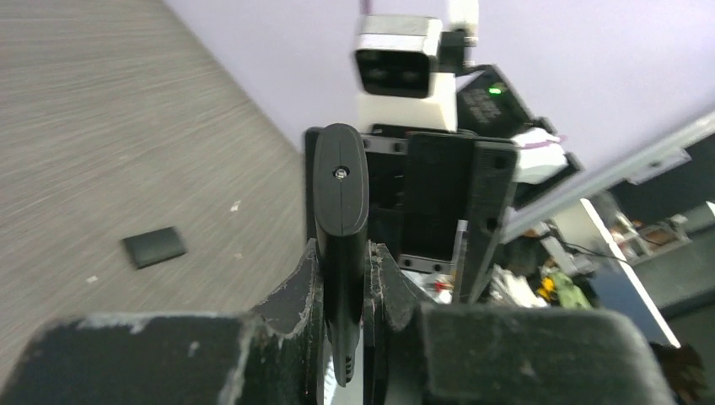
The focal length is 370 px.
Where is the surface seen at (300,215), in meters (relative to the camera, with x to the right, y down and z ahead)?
(-0.108, 0.023, 0.691)

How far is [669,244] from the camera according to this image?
14.749 ft

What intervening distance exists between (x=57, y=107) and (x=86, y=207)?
0.459 ft

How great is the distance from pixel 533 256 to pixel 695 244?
4514 mm

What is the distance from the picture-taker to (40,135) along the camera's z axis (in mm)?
397

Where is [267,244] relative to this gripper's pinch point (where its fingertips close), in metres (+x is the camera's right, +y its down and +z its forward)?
(-0.140, 0.047, 0.431)

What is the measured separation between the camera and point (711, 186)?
784mm

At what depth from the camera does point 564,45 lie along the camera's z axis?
0.678 metres

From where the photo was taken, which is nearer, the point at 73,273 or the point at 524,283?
the point at 73,273

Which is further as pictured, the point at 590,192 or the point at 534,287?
the point at 534,287

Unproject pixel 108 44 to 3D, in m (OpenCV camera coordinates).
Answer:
(-0.382, -0.244, 0.552)

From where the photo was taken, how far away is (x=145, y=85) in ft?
1.852

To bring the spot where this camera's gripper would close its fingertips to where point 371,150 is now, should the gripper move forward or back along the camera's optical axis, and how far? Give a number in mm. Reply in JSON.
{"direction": "forward", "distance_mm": 71}

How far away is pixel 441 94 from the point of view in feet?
0.678

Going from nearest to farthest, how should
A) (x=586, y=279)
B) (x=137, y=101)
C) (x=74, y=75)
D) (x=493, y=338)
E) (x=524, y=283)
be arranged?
1. (x=493, y=338)
2. (x=74, y=75)
3. (x=137, y=101)
4. (x=586, y=279)
5. (x=524, y=283)

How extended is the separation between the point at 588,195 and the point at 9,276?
907mm

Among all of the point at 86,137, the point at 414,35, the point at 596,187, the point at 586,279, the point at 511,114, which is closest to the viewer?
the point at 414,35

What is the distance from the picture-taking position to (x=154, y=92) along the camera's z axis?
0.572m

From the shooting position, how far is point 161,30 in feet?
2.222

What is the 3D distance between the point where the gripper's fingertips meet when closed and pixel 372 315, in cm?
7.6

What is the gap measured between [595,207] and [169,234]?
960mm

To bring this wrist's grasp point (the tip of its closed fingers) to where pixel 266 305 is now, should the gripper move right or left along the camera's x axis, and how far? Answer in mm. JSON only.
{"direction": "left", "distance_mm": 17}

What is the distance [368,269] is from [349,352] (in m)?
0.038

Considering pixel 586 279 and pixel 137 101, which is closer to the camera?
pixel 137 101

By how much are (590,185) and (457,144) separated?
2.286ft

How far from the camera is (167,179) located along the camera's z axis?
0.498 m

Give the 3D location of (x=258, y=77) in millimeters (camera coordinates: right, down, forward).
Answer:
(-219, -279, 803)
